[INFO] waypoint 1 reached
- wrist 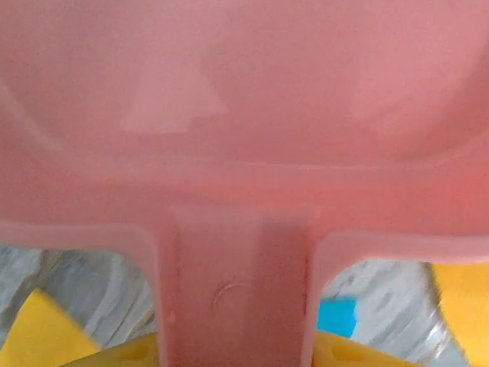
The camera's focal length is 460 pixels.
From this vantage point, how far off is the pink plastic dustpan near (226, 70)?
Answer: 9.3 centimetres
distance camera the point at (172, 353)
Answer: 6.9 centimetres
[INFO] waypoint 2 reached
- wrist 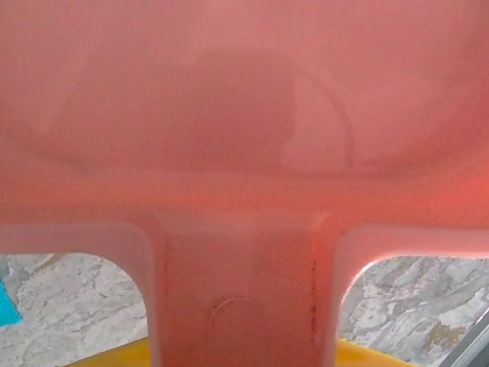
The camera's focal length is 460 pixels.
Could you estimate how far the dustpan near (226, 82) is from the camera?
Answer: 9.2 centimetres
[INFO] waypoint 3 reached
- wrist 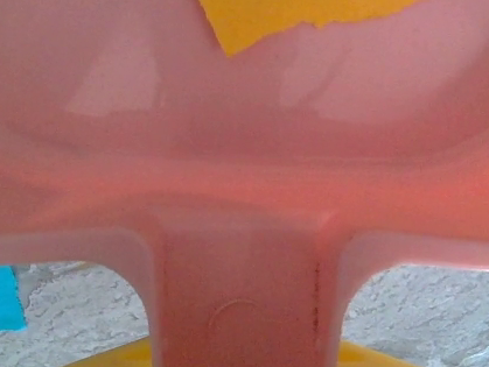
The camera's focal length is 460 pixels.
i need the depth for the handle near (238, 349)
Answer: 5.9 centimetres
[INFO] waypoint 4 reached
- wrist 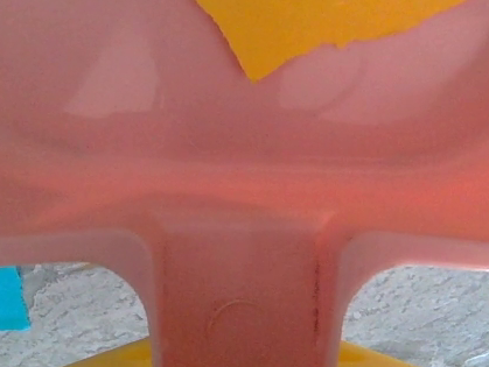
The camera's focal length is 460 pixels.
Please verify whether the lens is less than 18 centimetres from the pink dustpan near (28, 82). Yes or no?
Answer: Yes
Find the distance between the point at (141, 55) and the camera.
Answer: 8.8 centimetres
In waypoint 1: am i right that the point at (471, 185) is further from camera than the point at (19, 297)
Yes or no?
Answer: No
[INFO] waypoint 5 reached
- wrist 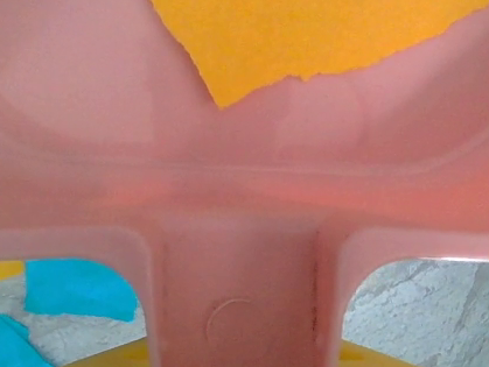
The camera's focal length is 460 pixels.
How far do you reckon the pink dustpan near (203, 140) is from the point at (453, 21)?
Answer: 5.4 centimetres
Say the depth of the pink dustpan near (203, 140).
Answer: 9.1 centimetres
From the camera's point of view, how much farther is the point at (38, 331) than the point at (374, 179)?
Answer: 13.0 centimetres
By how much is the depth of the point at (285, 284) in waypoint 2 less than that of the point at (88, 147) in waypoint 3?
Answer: 3.1 centimetres
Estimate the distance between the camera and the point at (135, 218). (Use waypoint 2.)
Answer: 6.2 centimetres
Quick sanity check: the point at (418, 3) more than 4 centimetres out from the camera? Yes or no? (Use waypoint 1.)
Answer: Yes
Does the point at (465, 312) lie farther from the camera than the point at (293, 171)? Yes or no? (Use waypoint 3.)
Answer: Yes
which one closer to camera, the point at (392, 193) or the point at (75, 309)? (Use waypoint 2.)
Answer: The point at (392, 193)
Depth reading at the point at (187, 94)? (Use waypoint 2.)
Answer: 9.2 centimetres
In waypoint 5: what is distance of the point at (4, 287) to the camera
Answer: 21.4 centimetres
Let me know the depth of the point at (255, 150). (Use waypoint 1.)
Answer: 9.5 centimetres
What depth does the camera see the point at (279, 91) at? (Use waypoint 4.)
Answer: 9.1 centimetres
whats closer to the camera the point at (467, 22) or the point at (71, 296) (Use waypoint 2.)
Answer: The point at (467, 22)
